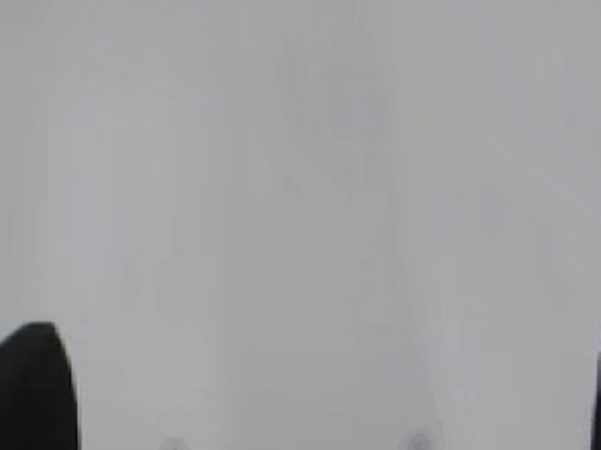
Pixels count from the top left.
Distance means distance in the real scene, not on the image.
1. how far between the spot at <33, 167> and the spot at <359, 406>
Roughly 13.6 cm
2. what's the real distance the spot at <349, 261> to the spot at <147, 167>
Roughly 7.6 cm
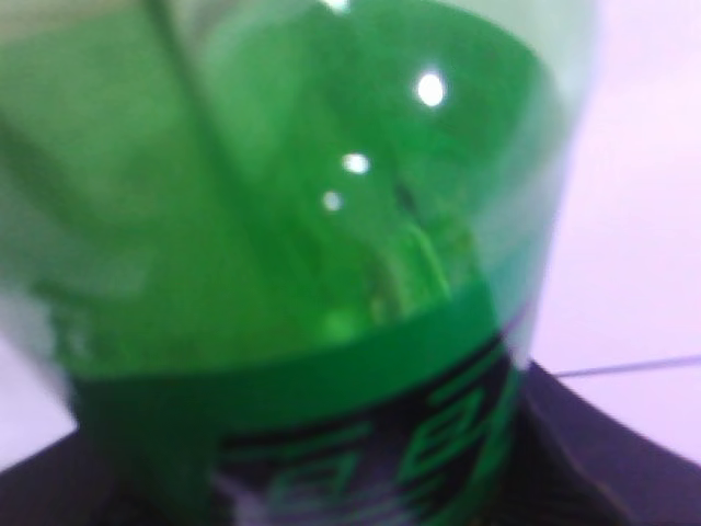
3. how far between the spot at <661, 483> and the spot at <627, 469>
Roughly 0.4 cm
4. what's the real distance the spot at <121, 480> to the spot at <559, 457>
Roughly 5.3 cm
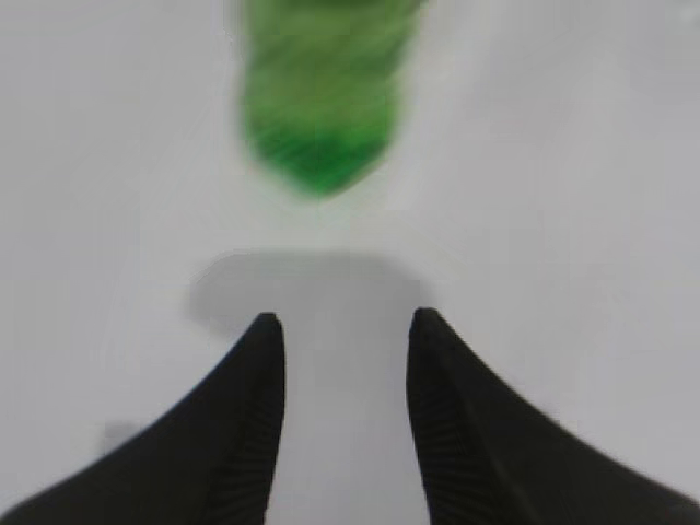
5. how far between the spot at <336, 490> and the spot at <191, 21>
Roughly 18.3 cm
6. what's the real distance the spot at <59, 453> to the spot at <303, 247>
Roughly 9.3 cm
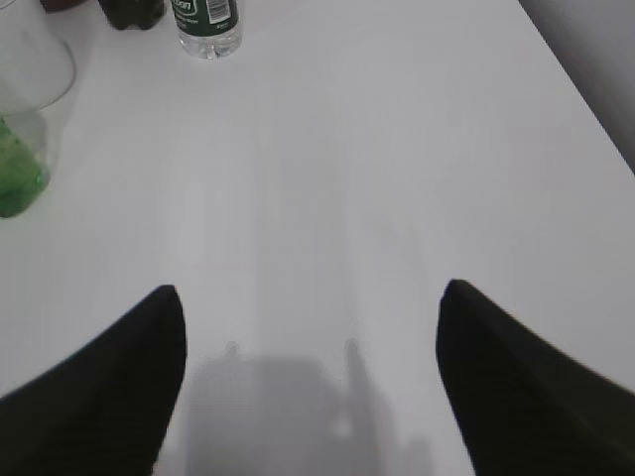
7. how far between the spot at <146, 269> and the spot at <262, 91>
Roughly 17.7 cm
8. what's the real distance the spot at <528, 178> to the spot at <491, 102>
Roughly 7.9 cm
